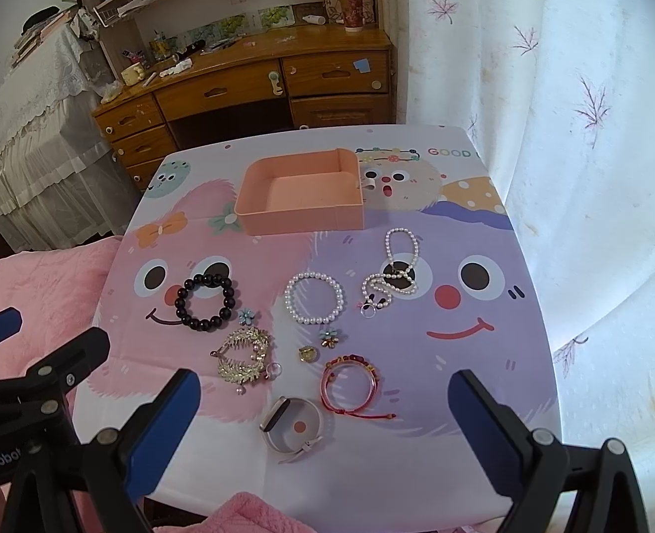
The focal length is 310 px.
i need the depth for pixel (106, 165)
About 1106 millimetres from the camera.

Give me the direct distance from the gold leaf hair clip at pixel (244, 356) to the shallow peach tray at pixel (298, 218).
About 192 millimetres.

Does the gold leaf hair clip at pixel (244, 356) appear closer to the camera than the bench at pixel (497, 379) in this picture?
no

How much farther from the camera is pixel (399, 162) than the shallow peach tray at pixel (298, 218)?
Estimated 90 millimetres.

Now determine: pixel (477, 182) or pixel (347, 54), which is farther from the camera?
My answer is pixel (347, 54).

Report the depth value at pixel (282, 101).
Estimated at 993 millimetres.

